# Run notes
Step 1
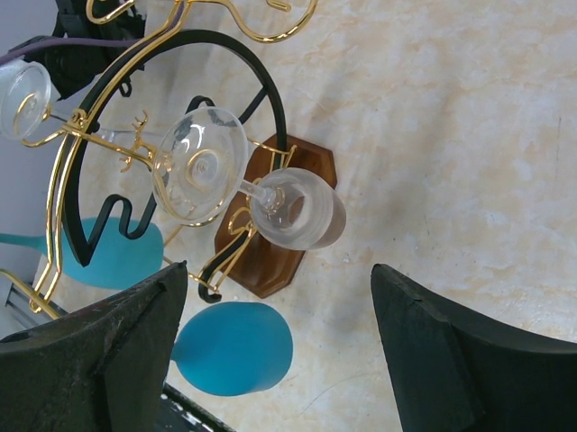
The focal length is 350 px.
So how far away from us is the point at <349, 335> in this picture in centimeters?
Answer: 41.7 cm.
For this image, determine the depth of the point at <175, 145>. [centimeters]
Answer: 20.6 cm.
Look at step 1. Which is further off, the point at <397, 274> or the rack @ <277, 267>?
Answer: The rack @ <277, 267>.
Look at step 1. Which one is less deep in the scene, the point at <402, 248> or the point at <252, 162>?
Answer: The point at <402, 248>.
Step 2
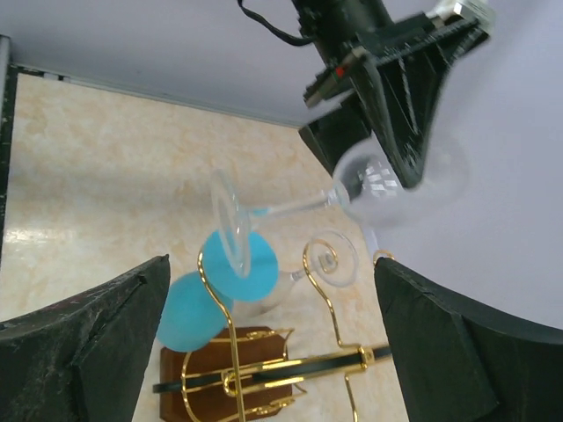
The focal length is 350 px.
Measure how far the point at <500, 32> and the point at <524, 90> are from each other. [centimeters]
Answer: 12.5 cm.
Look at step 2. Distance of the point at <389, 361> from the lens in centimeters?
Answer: 72.5 cm.
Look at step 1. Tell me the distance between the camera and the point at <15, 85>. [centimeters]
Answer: 30.8 cm.
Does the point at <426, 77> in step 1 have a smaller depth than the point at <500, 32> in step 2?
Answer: Yes.
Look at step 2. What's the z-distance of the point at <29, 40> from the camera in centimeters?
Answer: 59.9 cm.
